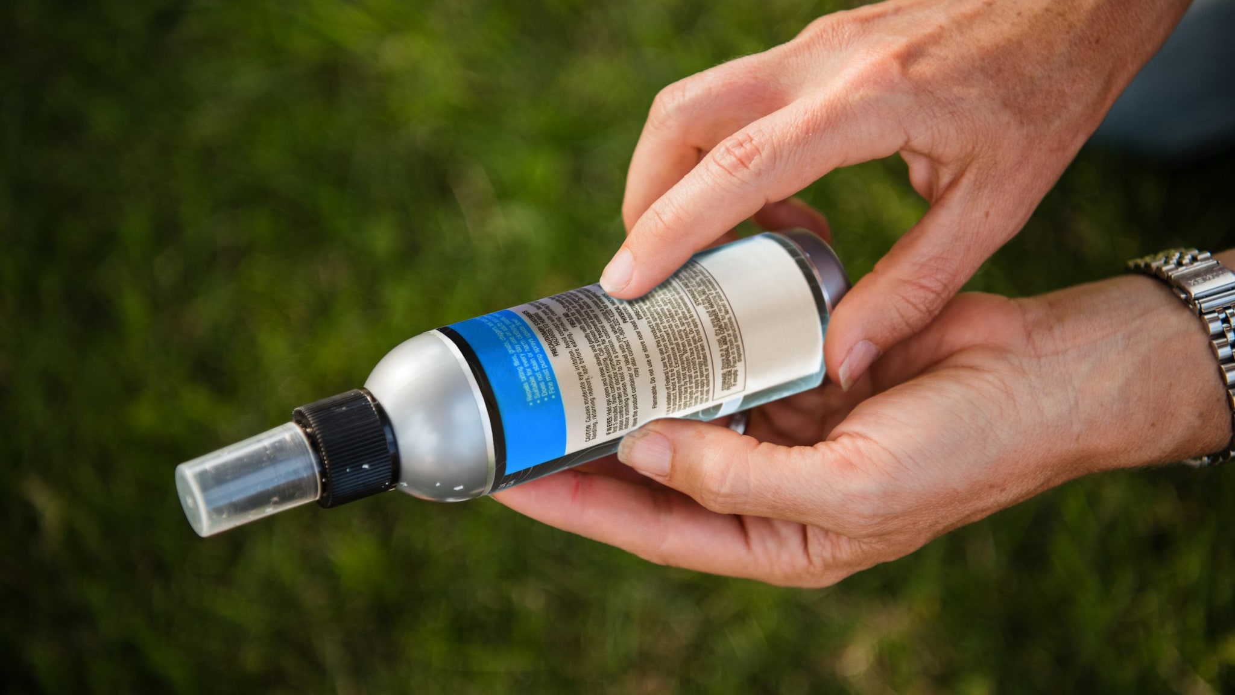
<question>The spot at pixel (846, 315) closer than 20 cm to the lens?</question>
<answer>No</answer>
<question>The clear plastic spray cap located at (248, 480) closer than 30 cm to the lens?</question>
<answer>No</answer>
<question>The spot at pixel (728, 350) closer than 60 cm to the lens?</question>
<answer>Yes</answer>
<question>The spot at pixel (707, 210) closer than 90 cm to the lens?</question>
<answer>Yes</answer>
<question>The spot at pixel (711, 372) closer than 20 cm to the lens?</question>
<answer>No</answer>
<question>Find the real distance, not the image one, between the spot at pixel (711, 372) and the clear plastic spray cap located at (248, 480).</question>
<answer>6.3 in</answer>
